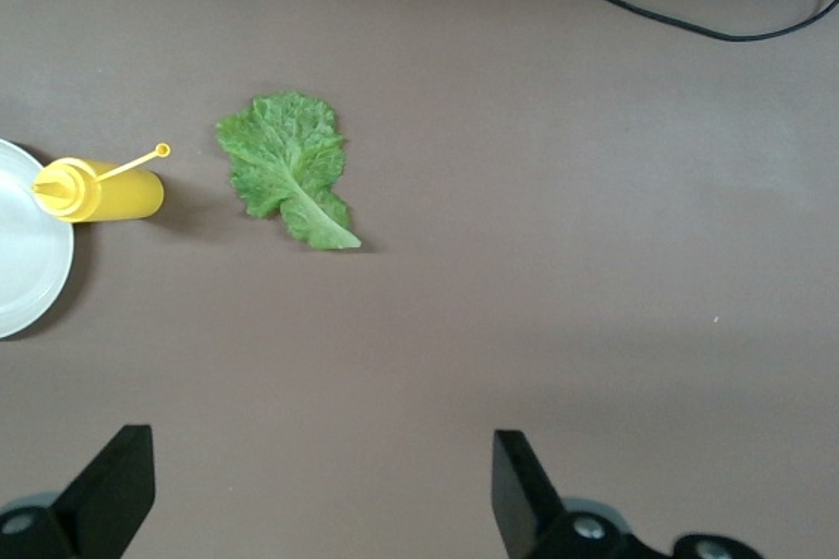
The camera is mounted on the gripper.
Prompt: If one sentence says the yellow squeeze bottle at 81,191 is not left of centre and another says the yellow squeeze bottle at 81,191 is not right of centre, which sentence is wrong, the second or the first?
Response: The first.

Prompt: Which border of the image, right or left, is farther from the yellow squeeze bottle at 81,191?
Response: Right.

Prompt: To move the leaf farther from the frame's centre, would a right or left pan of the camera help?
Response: Right.

